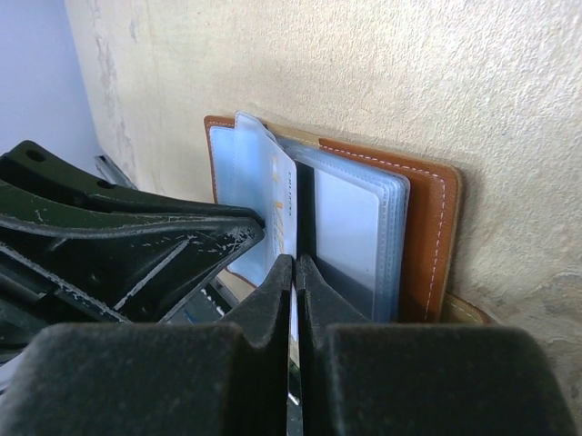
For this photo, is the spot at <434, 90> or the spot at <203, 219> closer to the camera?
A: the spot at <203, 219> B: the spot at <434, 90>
B
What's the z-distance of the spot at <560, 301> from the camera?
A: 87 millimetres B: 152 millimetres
A
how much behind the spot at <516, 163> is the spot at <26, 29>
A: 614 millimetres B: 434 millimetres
B
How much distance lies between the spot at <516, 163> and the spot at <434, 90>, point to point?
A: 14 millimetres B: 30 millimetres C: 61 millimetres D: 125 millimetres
B
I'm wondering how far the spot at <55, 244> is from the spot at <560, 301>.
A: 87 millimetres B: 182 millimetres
B
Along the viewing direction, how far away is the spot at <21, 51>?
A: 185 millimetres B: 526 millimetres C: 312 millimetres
B
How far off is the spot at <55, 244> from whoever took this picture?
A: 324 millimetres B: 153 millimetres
B
